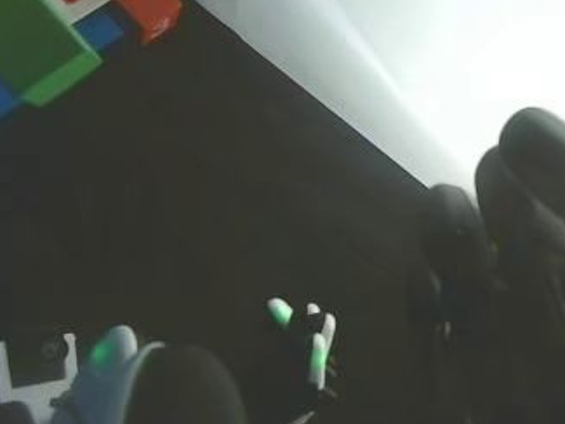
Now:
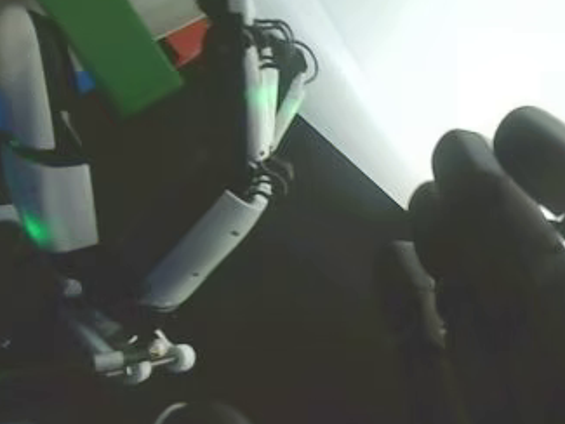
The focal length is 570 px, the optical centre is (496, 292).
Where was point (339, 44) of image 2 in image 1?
[334, 2]
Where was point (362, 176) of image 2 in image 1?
[373, 148]
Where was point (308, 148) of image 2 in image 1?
[313, 121]
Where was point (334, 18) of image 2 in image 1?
out of view
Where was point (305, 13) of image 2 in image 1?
out of view
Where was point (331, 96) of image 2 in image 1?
[330, 62]
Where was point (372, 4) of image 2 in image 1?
out of view
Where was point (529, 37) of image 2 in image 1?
out of view
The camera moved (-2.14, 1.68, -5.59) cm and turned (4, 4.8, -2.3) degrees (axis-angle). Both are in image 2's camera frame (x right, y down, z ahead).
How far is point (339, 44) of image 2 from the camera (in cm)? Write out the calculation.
Match in image 1: (334, 2)
Lens distortion: small
Corrected for the turn = (334, 2) rotated by (-4, -4.8, 2.3) degrees = (298, 37)
Shift in x = 298 - 339 = -41 px
Pixels from centre = 298 - 496 = -198 px
Depth = (focal length * move right - pixels from centre * move ahead) / shift = (570 * (-2.14) - (-198) * (-5.59)) / (-41) = (-1219.8 - 1106.82) / (-41) = -2326.62 / (-41) = 56.7 cm
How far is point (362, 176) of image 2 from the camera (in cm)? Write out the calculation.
Match in image 1: (373, 148)
Lens distortion: small
Corrected for the turn = (373, 148) rotated by (-4, -4.8, 2.3) degrees = (329, 181)
Shift in x = 329 - 362 = -33 px
Pixels from centre = 329 - 496 = -167 px
Depth = (focal length * move right - pixels from centre * move ahead) / shift = (570 * (-2.14) - (-167) * (-5.59)) / (-33) = (-1219.8 - 933.53) / (-33) = -2153.33 / (-33) = 65.3 cm
